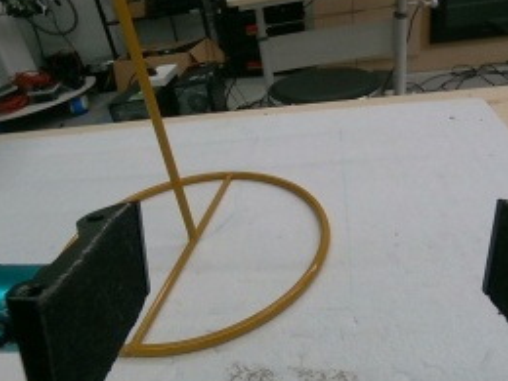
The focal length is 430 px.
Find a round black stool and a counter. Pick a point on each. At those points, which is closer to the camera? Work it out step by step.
Round black stool: at (331, 83), depth: about 121.7 cm
Counter: at (444, 215), depth: about 25.0 cm
Compare the depths: 25.0 < 121.7
Closer to the camera: counter
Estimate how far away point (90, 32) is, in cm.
306.5
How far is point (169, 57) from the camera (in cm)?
252.2
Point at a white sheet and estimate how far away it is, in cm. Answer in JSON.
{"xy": [403, 296], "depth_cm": 20.1}
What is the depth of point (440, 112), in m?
0.377
